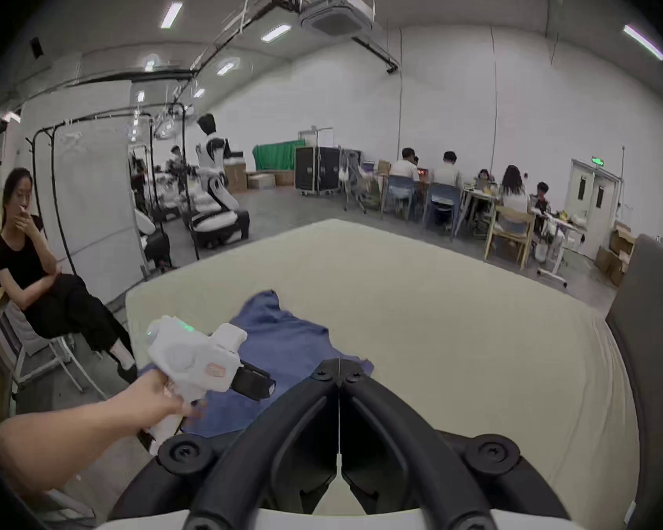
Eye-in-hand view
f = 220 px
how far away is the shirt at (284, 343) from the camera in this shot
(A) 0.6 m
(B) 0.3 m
A
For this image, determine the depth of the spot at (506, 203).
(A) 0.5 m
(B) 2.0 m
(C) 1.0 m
B
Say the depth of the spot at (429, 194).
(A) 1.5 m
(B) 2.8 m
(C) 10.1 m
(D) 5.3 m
B
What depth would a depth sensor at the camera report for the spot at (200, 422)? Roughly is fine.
0.3 m.
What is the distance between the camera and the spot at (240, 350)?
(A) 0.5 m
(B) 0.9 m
A
